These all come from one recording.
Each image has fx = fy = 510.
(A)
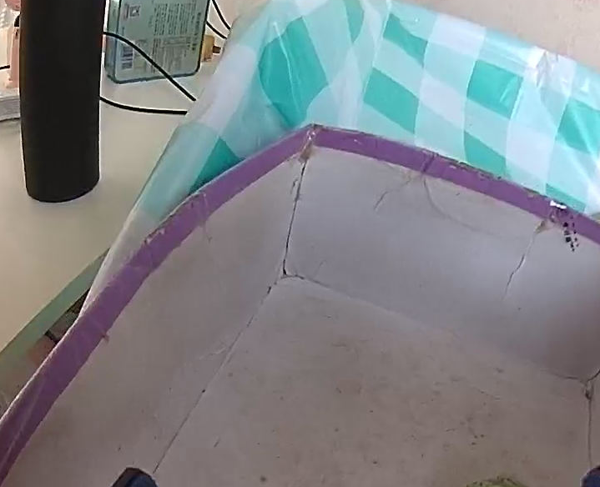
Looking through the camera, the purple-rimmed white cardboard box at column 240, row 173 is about 25.3 centimeters away.
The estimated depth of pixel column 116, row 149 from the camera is 46.8 centimeters.
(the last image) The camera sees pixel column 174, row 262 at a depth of 21.8 centimeters.
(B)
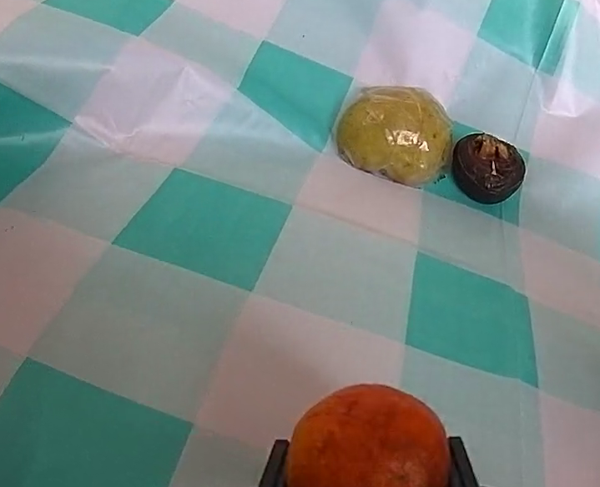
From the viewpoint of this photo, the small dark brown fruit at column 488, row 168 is 26.0 centimeters away.
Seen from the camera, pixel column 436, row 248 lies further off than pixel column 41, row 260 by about 6.0 centimeters.
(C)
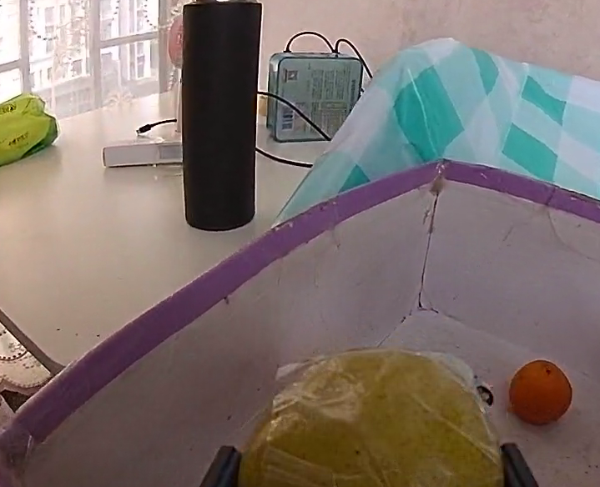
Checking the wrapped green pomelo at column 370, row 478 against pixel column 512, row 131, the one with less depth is the wrapped green pomelo at column 370, row 478.
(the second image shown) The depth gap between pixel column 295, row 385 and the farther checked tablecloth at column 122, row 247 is 2.9 centimeters.
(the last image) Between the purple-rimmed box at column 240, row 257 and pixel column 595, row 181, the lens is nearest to the purple-rimmed box at column 240, row 257.
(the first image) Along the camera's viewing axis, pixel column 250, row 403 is 28.0 centimeters out.
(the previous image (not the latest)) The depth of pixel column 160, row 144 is 23.4 centimeters.
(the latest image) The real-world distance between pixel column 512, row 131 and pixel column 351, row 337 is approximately 28.1 centimeters.
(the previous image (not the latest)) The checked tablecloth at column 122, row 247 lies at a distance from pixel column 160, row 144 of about 6.8 centimeters.
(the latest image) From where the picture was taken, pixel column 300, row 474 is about 8.9 centimeters away.
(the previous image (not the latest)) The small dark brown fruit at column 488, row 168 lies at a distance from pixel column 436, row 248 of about 6.4 centimeters.
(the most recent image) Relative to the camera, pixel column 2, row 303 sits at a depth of 35.3 centimeters.
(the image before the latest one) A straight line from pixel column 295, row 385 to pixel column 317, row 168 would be 13.1 centimeters long.
